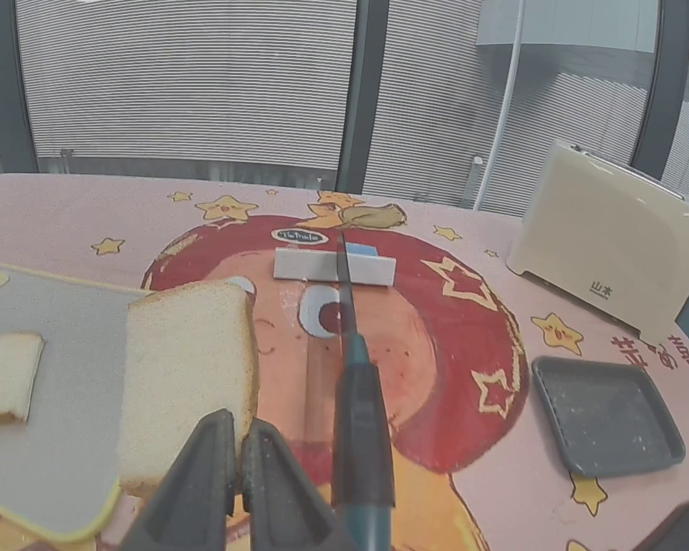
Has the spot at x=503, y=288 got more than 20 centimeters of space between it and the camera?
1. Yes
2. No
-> 1. Yes
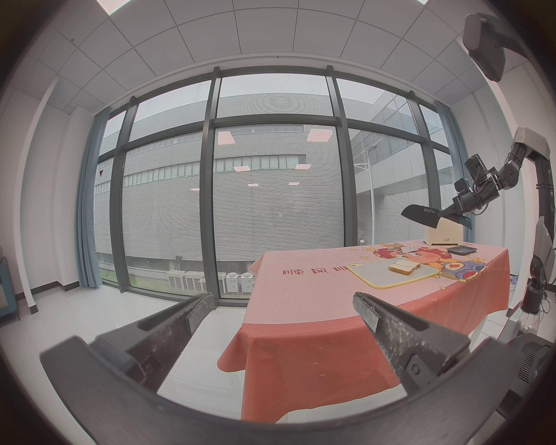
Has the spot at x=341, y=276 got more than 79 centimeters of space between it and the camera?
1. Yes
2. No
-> 2. No
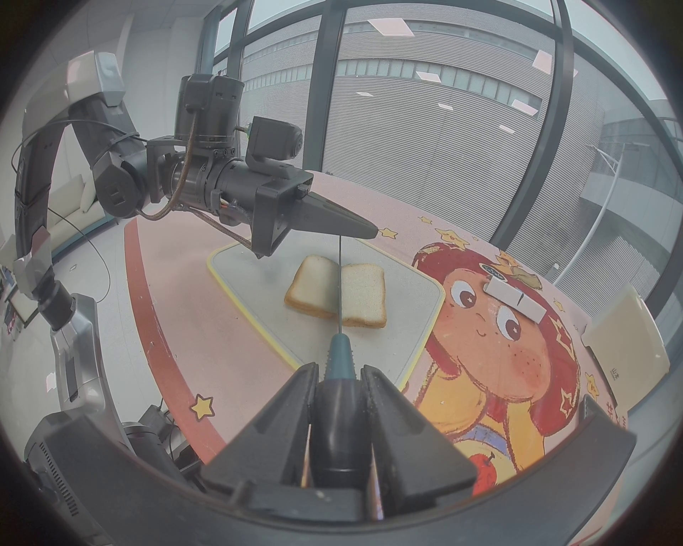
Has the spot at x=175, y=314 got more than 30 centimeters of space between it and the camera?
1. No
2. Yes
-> 1. No
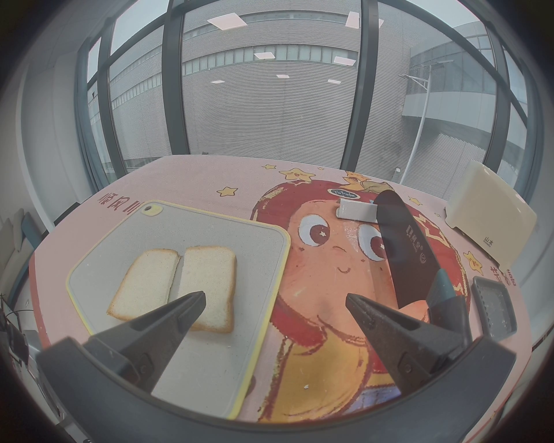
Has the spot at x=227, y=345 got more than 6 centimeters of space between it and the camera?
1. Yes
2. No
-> 1. Yes
